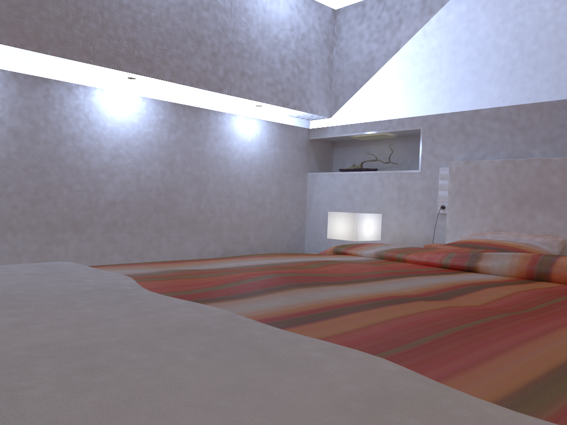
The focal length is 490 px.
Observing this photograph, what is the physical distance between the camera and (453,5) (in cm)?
307

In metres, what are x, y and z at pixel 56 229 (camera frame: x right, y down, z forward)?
(-1.23, 0.09, 2.65)

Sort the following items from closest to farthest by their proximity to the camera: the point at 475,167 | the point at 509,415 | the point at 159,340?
1. the point at 509,415
2. the point at 159,340
3. the point at 475,167

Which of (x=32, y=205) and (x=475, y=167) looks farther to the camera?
(x=475, y=167)

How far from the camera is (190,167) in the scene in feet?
10.5

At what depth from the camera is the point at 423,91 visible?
3.21 m

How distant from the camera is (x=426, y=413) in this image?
457 millimetres

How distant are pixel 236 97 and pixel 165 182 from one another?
710 mm

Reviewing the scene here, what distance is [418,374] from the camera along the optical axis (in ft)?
1.84

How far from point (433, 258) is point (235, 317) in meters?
1.29

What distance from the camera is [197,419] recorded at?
426 millimetres

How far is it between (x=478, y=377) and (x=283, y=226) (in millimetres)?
3207

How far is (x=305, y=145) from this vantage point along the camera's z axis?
12.9ft

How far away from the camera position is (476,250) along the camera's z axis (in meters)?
2.00

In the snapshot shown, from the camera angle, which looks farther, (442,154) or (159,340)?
(442,154)

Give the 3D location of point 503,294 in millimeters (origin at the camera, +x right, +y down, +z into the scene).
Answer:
(562, 210, 1256)

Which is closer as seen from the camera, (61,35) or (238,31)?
(61,35)

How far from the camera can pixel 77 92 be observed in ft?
8.86

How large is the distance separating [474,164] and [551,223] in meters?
0.54

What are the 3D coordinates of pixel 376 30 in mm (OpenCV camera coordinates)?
(661, -1299, 3497)

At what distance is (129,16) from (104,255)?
1342mm

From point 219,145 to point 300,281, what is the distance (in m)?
2.27

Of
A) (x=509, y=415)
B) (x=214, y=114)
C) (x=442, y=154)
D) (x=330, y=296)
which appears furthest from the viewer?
(x=214, y=114)
